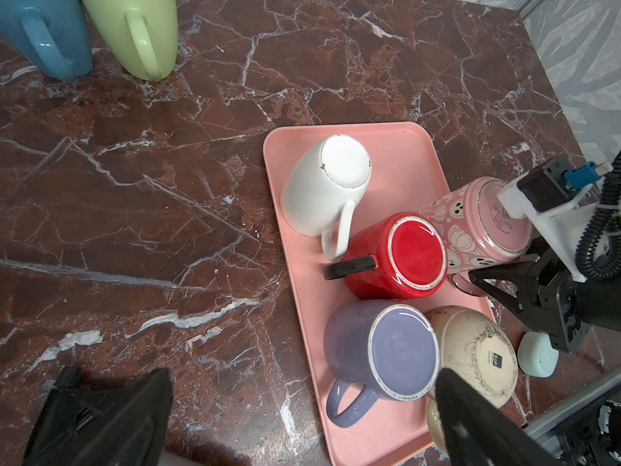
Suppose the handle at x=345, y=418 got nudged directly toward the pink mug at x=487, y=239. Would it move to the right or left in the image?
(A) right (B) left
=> A
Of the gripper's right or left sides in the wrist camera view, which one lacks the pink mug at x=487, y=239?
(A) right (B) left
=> B
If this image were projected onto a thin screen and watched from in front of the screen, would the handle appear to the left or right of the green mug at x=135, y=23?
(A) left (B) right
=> B
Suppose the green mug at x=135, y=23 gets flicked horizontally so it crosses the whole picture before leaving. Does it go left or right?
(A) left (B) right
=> B
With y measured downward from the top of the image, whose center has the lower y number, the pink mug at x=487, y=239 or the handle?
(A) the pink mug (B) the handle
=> A
